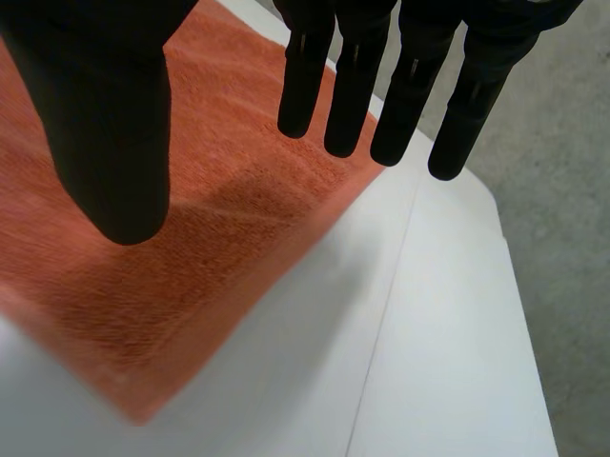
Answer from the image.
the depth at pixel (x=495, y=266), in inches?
13.9 in

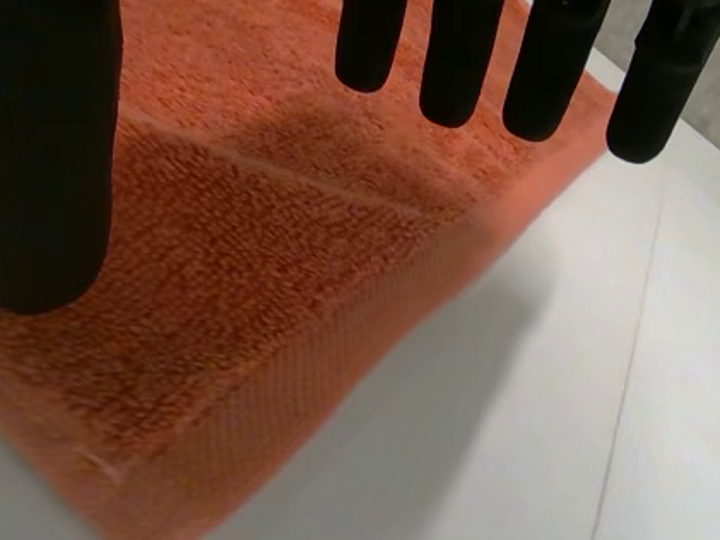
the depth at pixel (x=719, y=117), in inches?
21.2 in

